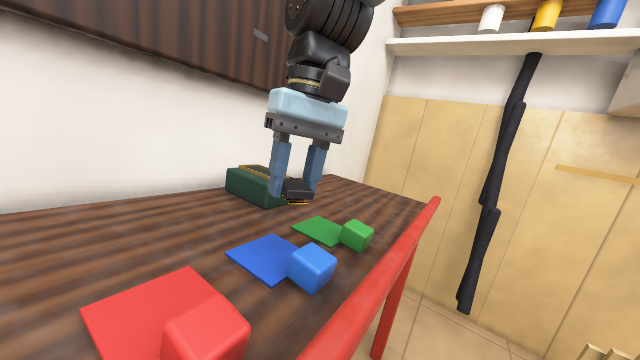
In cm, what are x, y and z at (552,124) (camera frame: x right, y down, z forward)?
(111.0, -26.5, 107.3)

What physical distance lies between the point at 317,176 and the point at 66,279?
301 millimetres

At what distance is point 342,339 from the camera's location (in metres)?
0.191

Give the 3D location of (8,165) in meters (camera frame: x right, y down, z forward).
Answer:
(-0.473, -0.022, 0.341)

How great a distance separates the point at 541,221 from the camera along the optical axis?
112.3cm

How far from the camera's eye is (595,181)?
101.3 centimetres

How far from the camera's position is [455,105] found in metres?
1.278

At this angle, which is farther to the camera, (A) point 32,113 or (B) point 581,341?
(B) point 581,341

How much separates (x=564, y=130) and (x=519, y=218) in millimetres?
460

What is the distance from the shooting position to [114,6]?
35.5 cm

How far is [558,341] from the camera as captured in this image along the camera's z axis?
44.33 inches

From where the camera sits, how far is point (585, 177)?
1029 millimetres

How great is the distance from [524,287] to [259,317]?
1533 millimetres

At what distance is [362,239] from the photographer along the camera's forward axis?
0.401 m

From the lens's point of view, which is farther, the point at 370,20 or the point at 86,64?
the point at 86,64

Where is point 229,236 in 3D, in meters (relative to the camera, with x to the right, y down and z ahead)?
(-0.156, 0.097, 0.387)

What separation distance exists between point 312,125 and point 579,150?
4.663 ft

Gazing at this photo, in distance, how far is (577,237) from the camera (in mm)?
1059

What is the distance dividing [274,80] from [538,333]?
1.745m

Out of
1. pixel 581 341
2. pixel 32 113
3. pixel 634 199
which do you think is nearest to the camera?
pixel 32 113

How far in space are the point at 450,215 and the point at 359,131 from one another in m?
0.738

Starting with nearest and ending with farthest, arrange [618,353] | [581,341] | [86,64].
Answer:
[86,64] < [618,353] < [581,341]

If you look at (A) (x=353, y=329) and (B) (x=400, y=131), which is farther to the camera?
(B) (x=400, y=131)
